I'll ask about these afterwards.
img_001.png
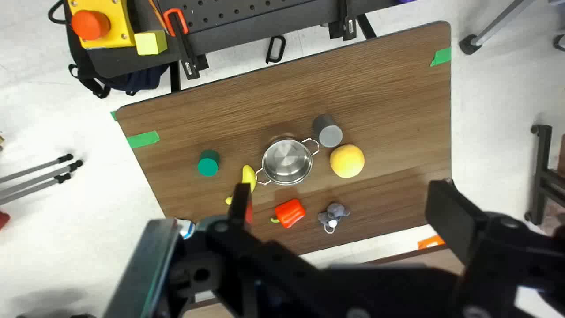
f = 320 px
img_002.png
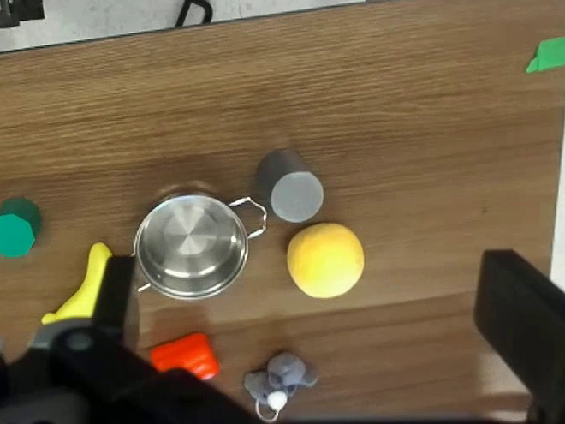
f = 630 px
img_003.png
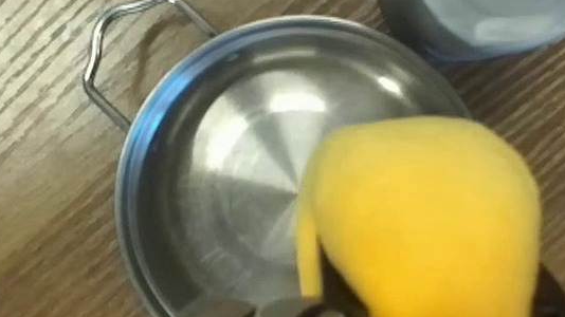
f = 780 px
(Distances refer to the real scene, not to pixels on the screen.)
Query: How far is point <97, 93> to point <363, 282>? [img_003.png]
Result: 0.13 m
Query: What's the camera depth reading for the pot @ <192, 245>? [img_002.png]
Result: 0.57 m
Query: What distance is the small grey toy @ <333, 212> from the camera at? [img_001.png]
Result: 0.71 m
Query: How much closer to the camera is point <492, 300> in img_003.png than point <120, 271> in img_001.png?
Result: 1.55 m
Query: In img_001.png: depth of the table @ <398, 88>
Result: 0.62 m
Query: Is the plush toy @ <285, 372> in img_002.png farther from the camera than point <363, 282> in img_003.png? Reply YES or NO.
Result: YES
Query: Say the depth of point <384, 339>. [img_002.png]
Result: 0.66 m
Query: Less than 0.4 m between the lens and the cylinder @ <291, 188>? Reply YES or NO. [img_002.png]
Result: NO
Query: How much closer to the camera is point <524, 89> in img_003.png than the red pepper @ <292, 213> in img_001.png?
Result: 0.46 m
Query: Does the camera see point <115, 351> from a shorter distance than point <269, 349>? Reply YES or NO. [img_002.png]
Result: YES
